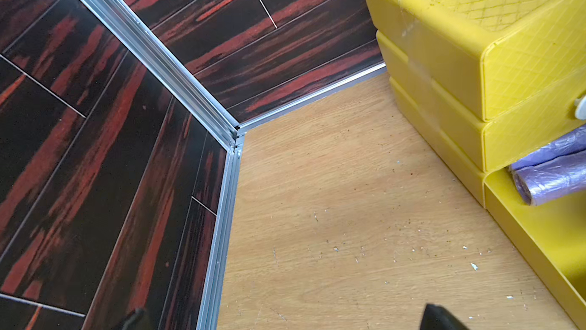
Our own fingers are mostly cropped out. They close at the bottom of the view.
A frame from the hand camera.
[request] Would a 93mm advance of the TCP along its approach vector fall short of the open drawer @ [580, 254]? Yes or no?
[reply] yes
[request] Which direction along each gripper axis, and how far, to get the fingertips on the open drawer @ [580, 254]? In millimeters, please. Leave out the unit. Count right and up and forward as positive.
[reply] [+289, -114, +145]
